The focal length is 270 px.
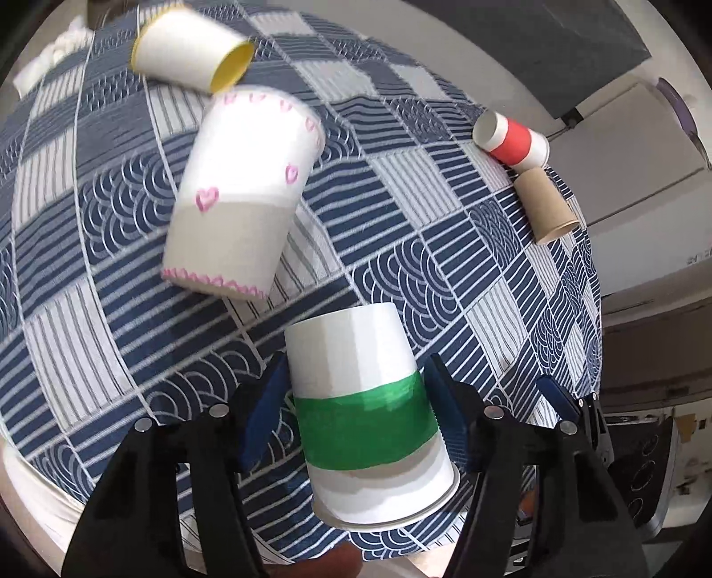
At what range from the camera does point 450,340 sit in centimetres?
19.8

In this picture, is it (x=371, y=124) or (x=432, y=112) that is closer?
(x=371, y=124)

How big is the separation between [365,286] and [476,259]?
0.121m

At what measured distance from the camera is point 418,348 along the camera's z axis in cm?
18.5

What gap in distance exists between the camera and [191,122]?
15.0 cm

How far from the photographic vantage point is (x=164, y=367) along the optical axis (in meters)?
0.117

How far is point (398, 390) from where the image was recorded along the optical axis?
0.325 feet

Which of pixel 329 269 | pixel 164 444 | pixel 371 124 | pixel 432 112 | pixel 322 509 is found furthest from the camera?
pixel 432 112

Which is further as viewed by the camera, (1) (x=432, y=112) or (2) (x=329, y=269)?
(1) (x=432, y=112)

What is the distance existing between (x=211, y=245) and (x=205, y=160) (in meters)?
0.038

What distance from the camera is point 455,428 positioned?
7.7cm

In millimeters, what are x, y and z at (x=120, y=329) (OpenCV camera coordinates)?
(-129, 21, 109)

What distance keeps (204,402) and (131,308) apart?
6.6 cm

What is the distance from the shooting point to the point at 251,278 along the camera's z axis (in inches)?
4.07

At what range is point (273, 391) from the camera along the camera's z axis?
0.319ft

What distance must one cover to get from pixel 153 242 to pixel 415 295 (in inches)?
6.97

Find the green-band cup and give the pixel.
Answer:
[365,414]

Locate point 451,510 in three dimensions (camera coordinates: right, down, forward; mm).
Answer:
(81, 183, 163)
